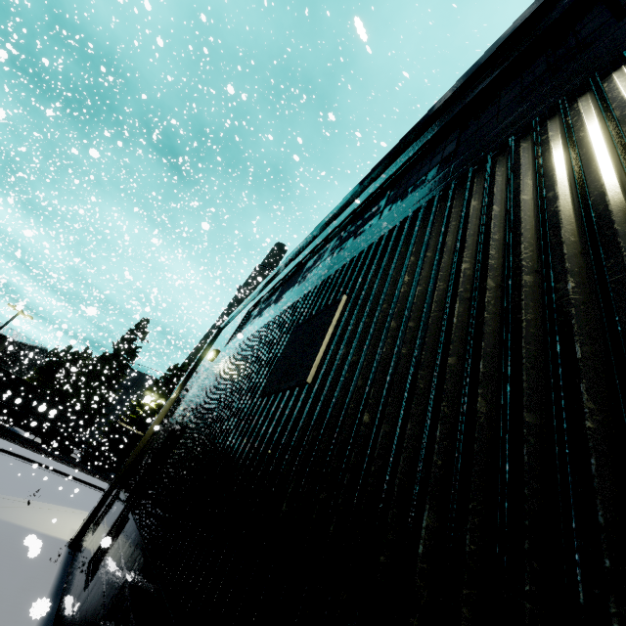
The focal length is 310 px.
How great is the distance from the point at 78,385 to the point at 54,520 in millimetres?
45590

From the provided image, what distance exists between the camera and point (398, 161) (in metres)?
5.02

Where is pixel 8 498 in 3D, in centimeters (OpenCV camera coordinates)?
(-977, 595, 1004)

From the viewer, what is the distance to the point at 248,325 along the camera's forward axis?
28.3ft

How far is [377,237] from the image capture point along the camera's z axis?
351cm

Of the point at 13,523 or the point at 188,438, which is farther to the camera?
the point at 13,523

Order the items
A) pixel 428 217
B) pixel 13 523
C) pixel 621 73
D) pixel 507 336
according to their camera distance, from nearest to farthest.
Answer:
pixel 507 336, pixel 621 73, pixel 428 217, pixel 13 523

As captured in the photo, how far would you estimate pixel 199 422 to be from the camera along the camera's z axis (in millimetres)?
5297

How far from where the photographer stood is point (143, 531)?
155 inches

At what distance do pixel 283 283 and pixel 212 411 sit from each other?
3924 mm

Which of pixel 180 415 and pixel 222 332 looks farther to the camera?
pixel 222 332

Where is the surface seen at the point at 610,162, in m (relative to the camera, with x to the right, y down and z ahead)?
(1.32, -0.66, 1.39)

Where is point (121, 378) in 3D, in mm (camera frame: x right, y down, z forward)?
(-27874, 9481, 45625)

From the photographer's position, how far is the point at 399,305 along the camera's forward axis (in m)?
2.14

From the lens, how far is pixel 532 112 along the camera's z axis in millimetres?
2283

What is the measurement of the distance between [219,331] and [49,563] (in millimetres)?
7740

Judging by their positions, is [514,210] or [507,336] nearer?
[507,336]

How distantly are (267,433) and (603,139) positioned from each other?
2.82 m

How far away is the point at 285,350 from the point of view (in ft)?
11.8

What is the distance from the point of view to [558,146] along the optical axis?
1.78 metres

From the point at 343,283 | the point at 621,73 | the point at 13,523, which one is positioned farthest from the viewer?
the point at 13,523

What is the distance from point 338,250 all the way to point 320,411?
11.8ft

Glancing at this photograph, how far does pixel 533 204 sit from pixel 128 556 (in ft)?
17.6
